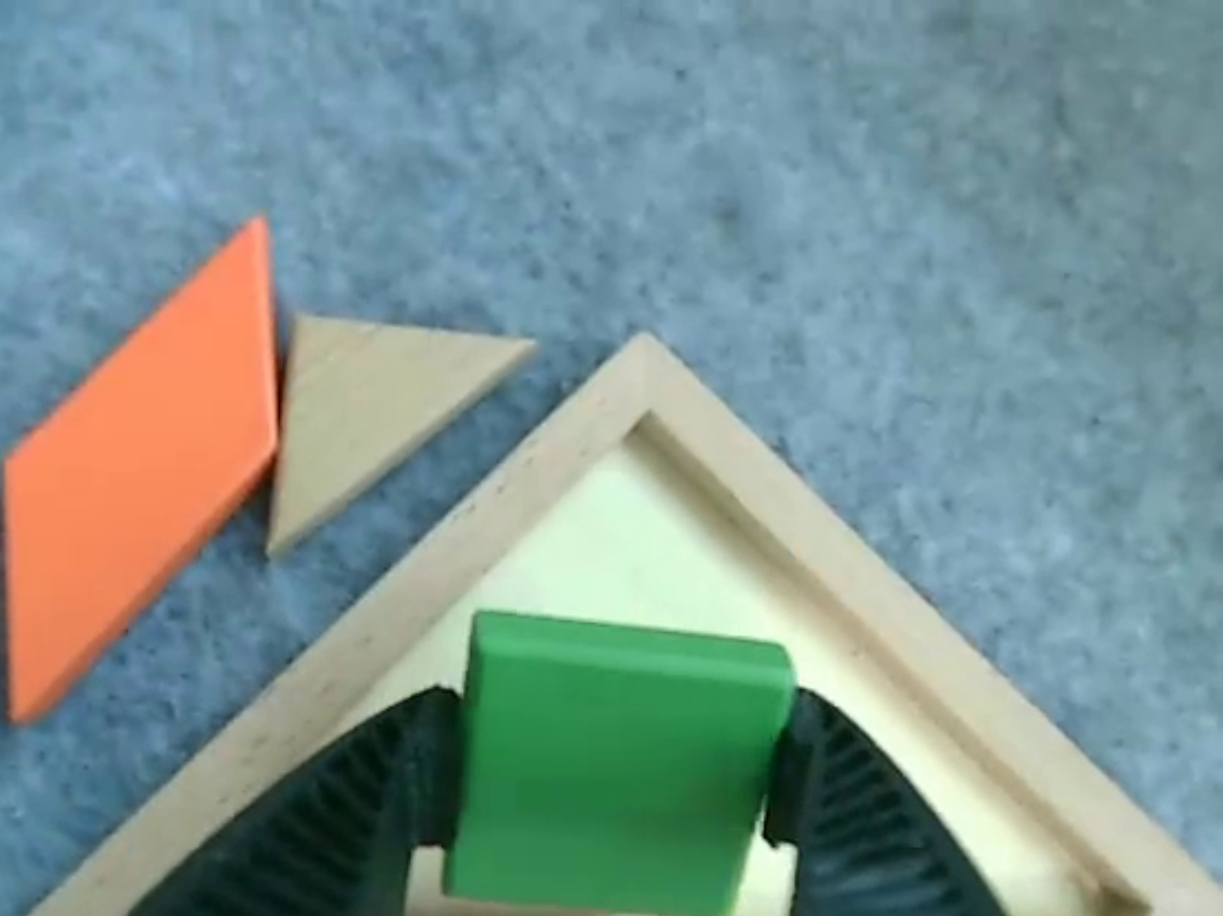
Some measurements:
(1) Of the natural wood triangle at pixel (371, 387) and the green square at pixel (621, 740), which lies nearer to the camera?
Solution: green square
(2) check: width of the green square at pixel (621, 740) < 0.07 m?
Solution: Yes.
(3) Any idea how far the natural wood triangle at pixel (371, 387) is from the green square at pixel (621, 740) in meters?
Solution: 0.062
